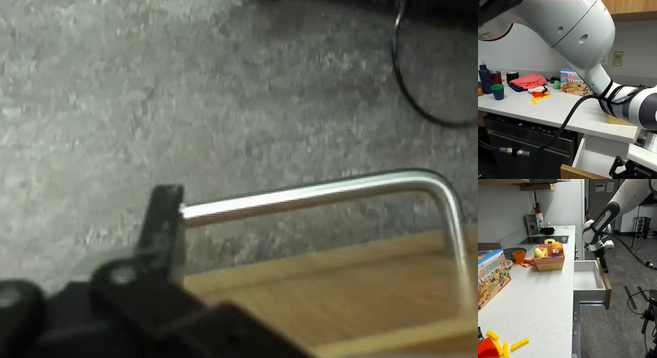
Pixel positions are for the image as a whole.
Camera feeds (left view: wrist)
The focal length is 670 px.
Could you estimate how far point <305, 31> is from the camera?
roughly 98.5 cm

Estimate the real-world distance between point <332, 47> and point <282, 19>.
roughly 8.6 cm

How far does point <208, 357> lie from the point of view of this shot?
roughly 9.0 cm

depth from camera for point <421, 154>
roughly 100.3 cm

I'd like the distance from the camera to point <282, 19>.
roughly 98.3 cm

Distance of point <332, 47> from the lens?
roughly 98.9 cm

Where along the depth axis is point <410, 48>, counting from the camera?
roughly 98.4 cm

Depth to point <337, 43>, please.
roughly 99.0 cm

